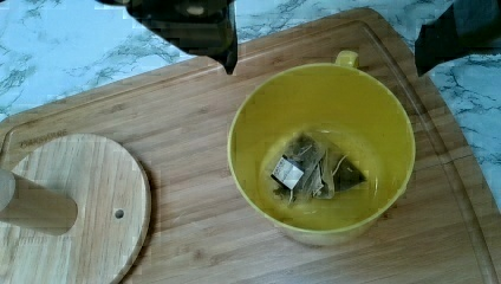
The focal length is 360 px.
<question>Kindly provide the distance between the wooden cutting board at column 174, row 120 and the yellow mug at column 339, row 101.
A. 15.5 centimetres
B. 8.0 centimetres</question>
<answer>A</answer>
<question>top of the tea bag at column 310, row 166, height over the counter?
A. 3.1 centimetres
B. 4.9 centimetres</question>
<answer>B</answer>
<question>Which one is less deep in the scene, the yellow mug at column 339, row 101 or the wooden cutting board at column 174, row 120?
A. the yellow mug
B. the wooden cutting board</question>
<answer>A</answer>
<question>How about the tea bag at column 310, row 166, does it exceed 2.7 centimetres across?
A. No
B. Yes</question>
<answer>B</answer>
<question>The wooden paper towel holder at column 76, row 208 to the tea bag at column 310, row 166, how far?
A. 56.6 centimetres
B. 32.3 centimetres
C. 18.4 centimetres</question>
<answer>C</answer>
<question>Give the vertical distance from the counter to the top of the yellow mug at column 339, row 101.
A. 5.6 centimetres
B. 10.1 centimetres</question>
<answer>B</answer>
